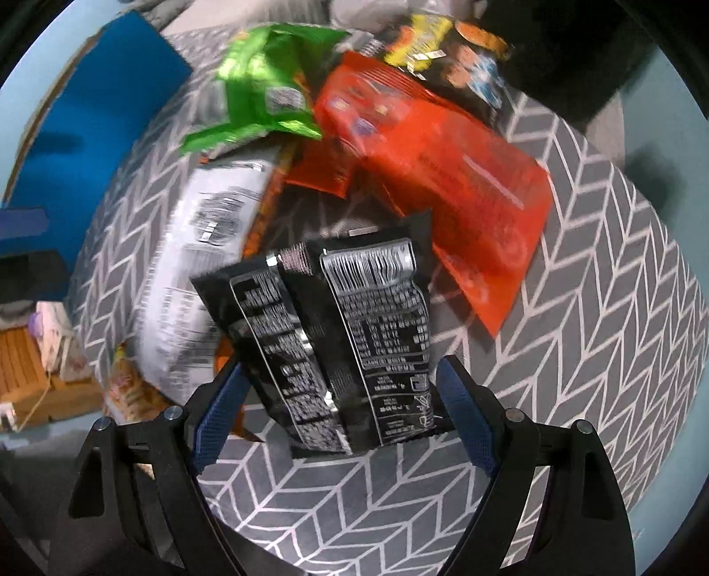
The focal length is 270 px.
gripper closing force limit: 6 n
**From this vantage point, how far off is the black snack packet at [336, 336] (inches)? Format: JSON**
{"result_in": 3.6}

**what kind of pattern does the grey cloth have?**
white herringbone-style lines

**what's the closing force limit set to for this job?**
the closing force limit is 6 n.

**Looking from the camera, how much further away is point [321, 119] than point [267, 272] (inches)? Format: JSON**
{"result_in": 0.9}

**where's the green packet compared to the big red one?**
it's right next to the big red packet, on its left.

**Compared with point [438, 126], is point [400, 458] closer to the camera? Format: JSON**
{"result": false}

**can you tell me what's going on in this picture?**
a gripper is reaching over a pile of colourful snack-style packets on a patterned grey surface, with its jaws on either side of a black one.

